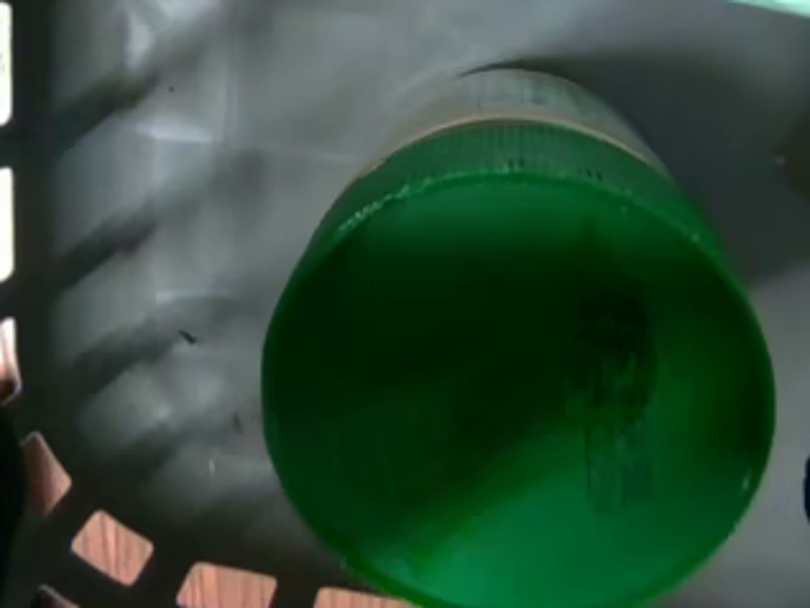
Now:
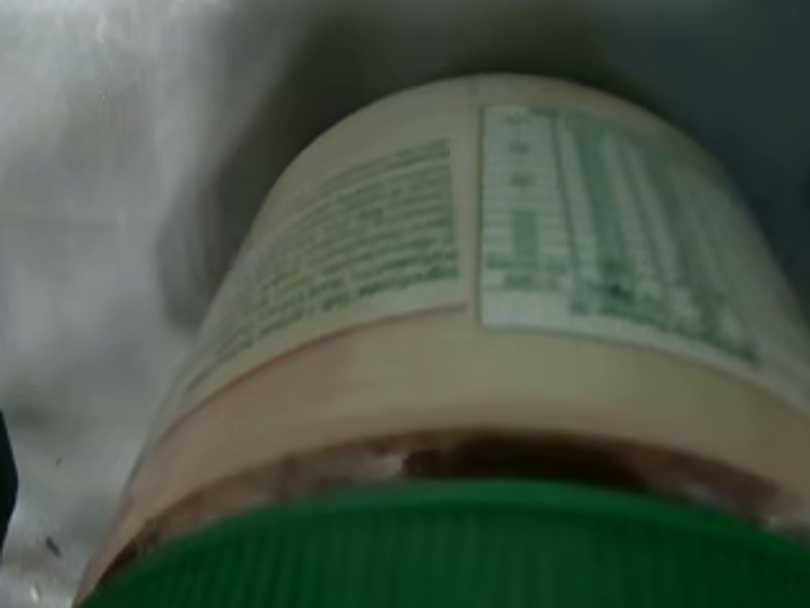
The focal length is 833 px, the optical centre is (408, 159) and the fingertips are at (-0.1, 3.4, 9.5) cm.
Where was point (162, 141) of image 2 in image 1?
[384, 112]
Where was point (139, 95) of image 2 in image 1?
[380, 81]
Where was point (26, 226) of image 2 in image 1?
[290, 161]
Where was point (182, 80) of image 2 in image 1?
[407, 74]
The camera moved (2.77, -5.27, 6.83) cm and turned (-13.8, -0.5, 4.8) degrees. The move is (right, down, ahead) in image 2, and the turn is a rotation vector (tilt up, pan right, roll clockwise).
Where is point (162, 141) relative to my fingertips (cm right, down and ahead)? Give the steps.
In image 1: (384, 112)
Lens distortion: small
Corrected for the turn = (384, 112) rotated by (13.8, 0.5, -4.8) degrees = (378, -94)
Disparity in y = -94 - 141 = -235 px
Pixels from centre = -94 - 159 = -253 px
Depth = (focal length · move down - pixels from centre · move ahead) / disparity = (833 · (-5.27) - (-253) · 6.83) / (-235) = (-4389.91 - (-1727.99)) / (-235) = -2661.92 / (-235) = 11.3 cm
Right of the camera = (x - centre x) · depth / focal length = (162 - 408) · 11.3 / 833 = -3.3 cm
Down from the camera = (y - centre y) · depth / focal length = (141 - 159) · 11.3 / 833 = -0.2 cm
Offset = (right, down, depth) - fingertips = (-3.3, -0.2, 11.3) - (-0.1, 3.4, 9.5) = (-3.2, -3.6, 1.8) cm
Between the fingers? no
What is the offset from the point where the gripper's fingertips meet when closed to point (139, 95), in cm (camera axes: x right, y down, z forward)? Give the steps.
In image 1: (380, 81)
Lens distortion: small
Corrected for the turn = (380, 81) rotated by (13.8, 0.5, -4.8) degrees = (370, -127)
Disparity in x = 370 - 139 = 231 px
Pixels from centre = 370 - 408 = -38 px
Depth = (focal length · move right - pixels from centre · move ahead) / disparity = (833 · 2.77 - (-38) · 6.83) / 231 = (2307.41 - (-259.54)) / 231 = 2566.95 / 231 = 11.1 cm
Right of the camera = (x - centre x) · depth / focal length = (139 - 408) · 11.1 / 833 = -3.6 cm
Down from the camera = (y - centre y) · depth / focal length = (95 - 159) · 11.1 / 833 = -0.9 cm
Offset = (right, down, depth) - fingertips = (-3.6, -0.9, 11.1) - (-0.1, 3.4, 9.5) = (-3.5, -4.3, 1.6) cm
Between the fingers? no
